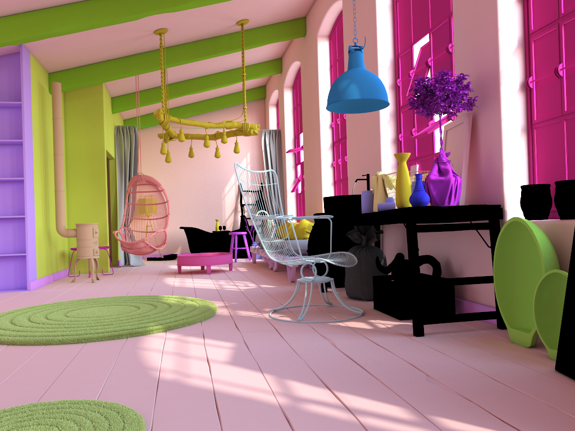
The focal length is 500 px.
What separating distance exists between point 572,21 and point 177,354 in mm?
3047

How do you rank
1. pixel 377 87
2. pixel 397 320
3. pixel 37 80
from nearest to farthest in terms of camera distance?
1. pixel 397 320
2. pixel 377 87
3. pixel 37 80

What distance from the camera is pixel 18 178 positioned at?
6154mm

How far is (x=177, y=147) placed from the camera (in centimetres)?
1188

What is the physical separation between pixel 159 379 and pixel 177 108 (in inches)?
398

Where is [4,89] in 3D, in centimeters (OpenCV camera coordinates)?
(-360, -168, 635)

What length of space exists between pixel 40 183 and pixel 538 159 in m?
6.13

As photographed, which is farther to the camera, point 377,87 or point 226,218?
point 226,218

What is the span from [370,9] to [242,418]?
15.8 ft

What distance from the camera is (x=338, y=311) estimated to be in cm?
406

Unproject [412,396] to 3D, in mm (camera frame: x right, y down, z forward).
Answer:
(520, 730, 2074)

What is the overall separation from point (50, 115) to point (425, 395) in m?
7.15

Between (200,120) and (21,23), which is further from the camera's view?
(200,120)

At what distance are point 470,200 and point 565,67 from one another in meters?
1.08

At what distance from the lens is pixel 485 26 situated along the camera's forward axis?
11.3 ft

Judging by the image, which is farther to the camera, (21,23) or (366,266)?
(21,23)

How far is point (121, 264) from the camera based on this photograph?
9403mm

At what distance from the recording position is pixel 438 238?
417 centimetres

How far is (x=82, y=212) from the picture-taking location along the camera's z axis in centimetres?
836

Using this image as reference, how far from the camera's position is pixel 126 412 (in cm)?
191

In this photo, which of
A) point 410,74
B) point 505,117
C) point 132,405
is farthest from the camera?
point 410,74

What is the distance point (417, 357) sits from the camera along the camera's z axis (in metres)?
2.64

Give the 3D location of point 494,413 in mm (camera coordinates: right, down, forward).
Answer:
(774, 719, 1858)
